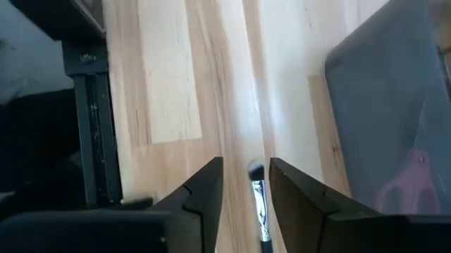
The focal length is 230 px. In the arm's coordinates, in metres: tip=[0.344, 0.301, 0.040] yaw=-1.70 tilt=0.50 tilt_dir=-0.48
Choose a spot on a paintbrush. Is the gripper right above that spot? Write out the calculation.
Paintbrush: at (260, 202)
Going straight down, the gripper lands at: (228, 161)
Offset right in the image ~ 0.024 m
Offset up in the image ~ -0.028 m
Image right, in the arm's axes = (cos(yaw), sin(yaw)) = (cos(-1.70), sin(-1.70)) = (-0.129, -0.992)
Image up, in the arm's axes = (-sin(yaw), cos(yaw)) = (0.992, -0.129)
Move = offset right * image right + offset up * image up = 0.024 * (-0.129, -0.992) + (-0.028) * (0.992, -0.129) = (-0.031, -0.020) m
Goal = tip + move = (0.344, 0.301) + (-0.031, -0.020) = (0.313, 0.281) m
Length of the move = sqrt((-0.031)**2 + (-0.020)**2) = 0.037 m
Lined up (within 0.02 m)? 0.037 >= 0.02, so no
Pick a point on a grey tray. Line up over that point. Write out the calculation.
Grey tray: at (394, 105)
Going straight down, the gripper lands at: (228, 161)
Offset right in the image ~ 0.082 m
Offset up in the image ~ 0.032 m
Image right, in the arm's axes = (cos(yaw), sin(yaw)) = (cos(-1.70), sin(-1.70)) = (-0.129, -0.992)
Image up, in the arm's axes = (-sin(yaw), cos(yaw)) = (0.992, -0.129)
Move = offset right * image right + offset up * image up = 0.082 * (-0.129, -0.992) + 0.032 * (0.992, -0.129) = (0.021, -0.085) m
Goal = tip + move = (0.344, 0.301) + (0.021, -0.085) = (0.365, 0.216) m
Length of the move = sqrt(0.021**2 + (-0.085)**2) = 0.088 m
Lined up already (within 0.02 m)? 0.088 >= 0.02, so no
